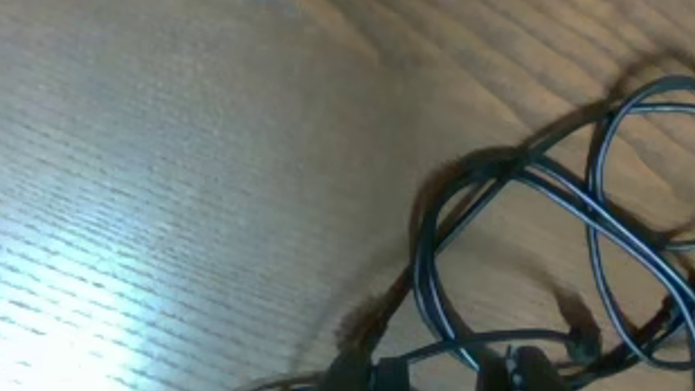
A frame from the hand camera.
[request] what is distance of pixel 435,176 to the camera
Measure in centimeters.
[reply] 32.2 cm
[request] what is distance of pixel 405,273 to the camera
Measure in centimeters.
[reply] 32.8 cm
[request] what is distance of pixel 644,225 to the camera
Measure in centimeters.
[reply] 34.6 cm
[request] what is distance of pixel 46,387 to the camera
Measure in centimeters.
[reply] 31.3 cm
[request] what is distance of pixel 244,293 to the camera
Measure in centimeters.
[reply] 31.8 cm
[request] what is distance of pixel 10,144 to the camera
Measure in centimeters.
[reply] 29.2 cm
